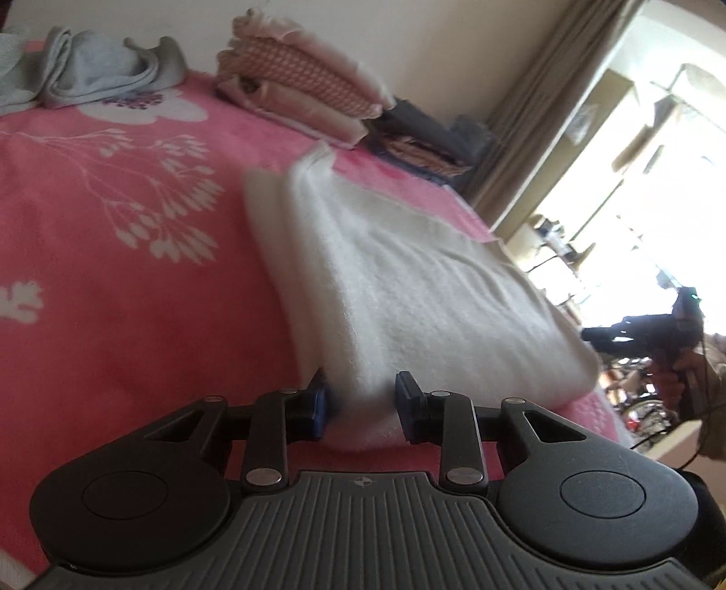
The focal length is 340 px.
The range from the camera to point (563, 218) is 2.02 meters.
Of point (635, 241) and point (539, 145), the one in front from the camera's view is point (539, 145).
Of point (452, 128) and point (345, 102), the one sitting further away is point (452, 128).
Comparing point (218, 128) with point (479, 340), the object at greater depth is point (218, 128).
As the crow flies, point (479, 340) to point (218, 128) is 0.39 meters.
